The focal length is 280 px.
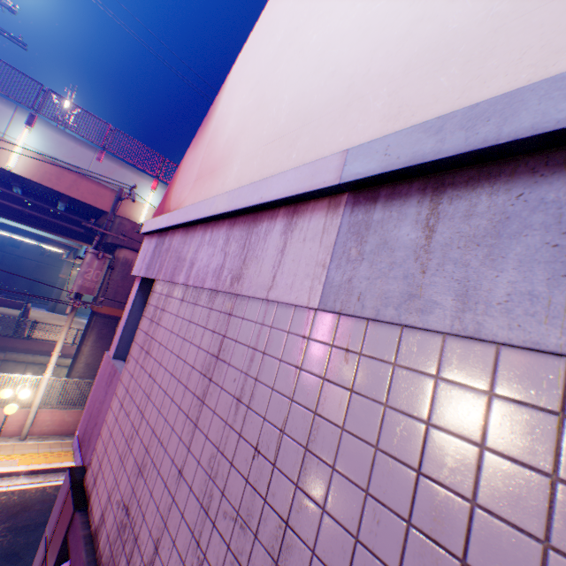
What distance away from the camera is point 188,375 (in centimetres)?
197

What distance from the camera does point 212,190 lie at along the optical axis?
2730 mm

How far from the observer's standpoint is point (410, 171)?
42.8 inches

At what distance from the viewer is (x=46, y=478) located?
8.94 metres

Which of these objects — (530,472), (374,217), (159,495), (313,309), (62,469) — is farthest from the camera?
(62,469)

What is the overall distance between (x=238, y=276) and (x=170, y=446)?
3.94 feet

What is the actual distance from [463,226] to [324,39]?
1.96 meters

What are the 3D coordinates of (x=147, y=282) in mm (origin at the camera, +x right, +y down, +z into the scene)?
(-1847, -6, 3850)

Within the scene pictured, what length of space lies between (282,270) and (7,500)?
37.8ft

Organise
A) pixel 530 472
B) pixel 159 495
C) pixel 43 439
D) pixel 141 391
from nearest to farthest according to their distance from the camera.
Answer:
pixel 530 472, pixel 159 495, pixel 141 391, pixel 43 439

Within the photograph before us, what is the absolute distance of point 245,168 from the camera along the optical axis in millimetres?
2344

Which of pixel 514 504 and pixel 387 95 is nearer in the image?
pixel 514 504

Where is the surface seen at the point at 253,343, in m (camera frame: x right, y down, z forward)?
(-0.16, 0.33, 1.56)

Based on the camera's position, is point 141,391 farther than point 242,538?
Yes

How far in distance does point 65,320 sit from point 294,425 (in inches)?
1611

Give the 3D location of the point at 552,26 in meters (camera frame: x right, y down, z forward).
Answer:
(0.90, -0.85, 0.94)

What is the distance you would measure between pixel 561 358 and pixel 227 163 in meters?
2.66

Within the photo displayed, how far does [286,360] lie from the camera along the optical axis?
52.8 inches

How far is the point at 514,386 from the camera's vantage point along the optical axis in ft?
2.41

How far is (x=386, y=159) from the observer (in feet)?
3.80

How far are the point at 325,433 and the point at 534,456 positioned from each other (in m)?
0.62

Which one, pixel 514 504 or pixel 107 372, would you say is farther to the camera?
pixel 107 372

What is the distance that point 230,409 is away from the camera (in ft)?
5.02
